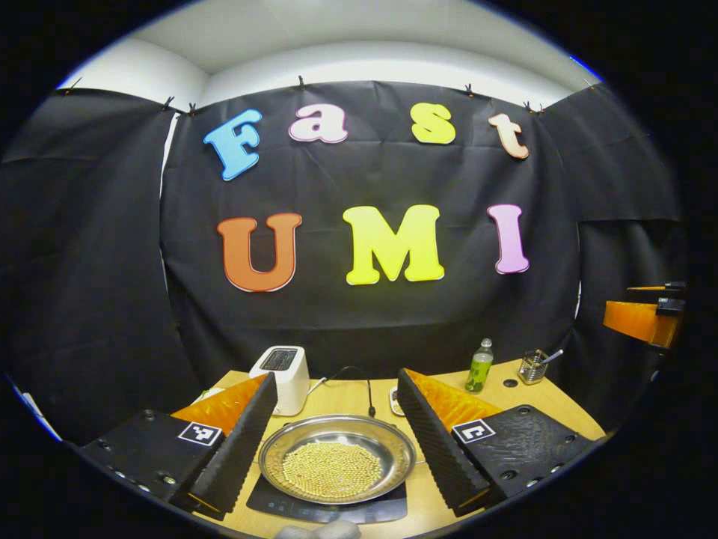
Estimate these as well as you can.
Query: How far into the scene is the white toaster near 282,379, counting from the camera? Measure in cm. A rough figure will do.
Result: 50 cm
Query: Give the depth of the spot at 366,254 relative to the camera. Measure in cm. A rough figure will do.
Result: 80 cm
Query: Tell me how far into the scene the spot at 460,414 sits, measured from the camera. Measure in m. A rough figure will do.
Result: 0.08 m
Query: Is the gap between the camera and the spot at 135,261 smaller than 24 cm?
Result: no
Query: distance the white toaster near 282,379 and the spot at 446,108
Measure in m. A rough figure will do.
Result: 1.28 m
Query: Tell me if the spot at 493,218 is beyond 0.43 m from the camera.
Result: yes
